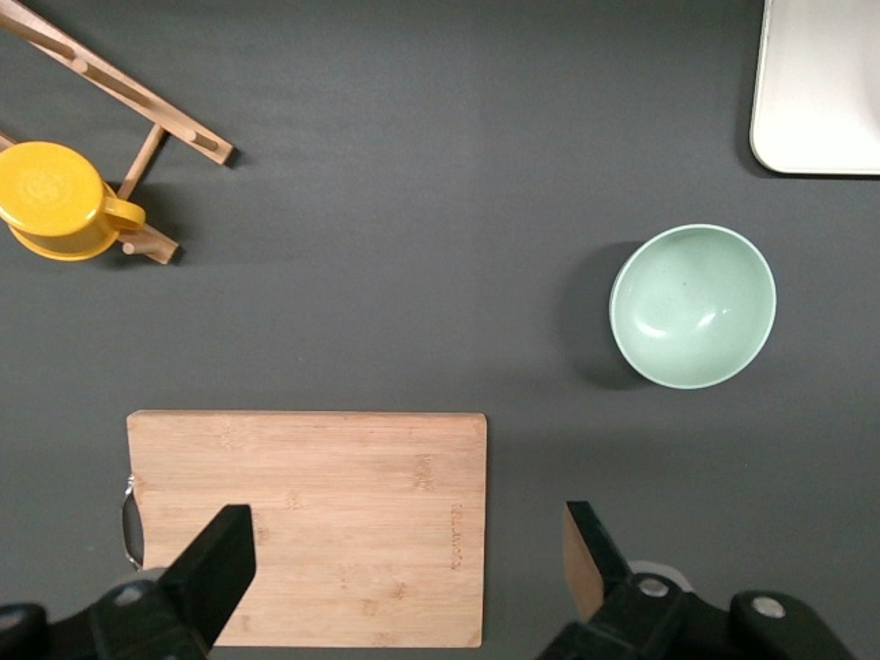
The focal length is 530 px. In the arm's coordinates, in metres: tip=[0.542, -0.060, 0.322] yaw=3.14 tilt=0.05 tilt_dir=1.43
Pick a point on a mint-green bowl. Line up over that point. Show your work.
Mint-green bowl: pixel (695, 292)
Where the gripper would land: (435, 355)
Error right in the image ≈ 0.230 m
Error up in the image ≈ 0.054 m
Image right, in the arm's axes = (cos(yaw), sin(yaw)) = (cos(3.14), sin(3.14)) = (-1.000, 0.002)
Image up, in the arm's axes = (-sin(yaw), cos(yaw)) = (-0.002, -1.000)
Move = error right × image right + error up × image up = 0.230 × (-1.000, 0.002) + 0.054 × (-0.002, -1.000) = (-0.230, -0.054) m
Goal = tip + move = (0.542, -0.060) + (-0.230, -0.054) = (0.312, -0.114) m
Distance to move = √((-0.230)² + (-0.054)²) = 0.236 m
Lined up before the move (within 0.02 m)? 0.236 ≥ 0.02, so no
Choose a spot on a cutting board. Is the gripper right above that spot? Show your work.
Cutting board: pixel (367, 501)
Where the gripper would land: (435, 355)
Error right in the image ≈ -0.066 m
Error up in the image ≈ -0.136 m
Image right, in the arm's axes = (cos(yaw), sin(yaw)) = (cos(3.14), sin(3.14)) = (-1.000, 0.002)
Image up, in the arm's axes = (-sin(yaw), cos(yaw)) = (-0.002, -1.000)
Move = error right × image right + error up × image up = -0.066 × (-1.000, 0.002) + (-0.136) × (-0.002, -1.000) = (0.066, 0.136) m
Goal = tip + move = (0.542, -0.060) + (0.066, 0.136) = (0.608, 0.076) m
Distance to move = √(0.066² + 0.136²) = 0.151 m
Lined up (within 0.02 m)? 0.151 ≥ 0.02, so no
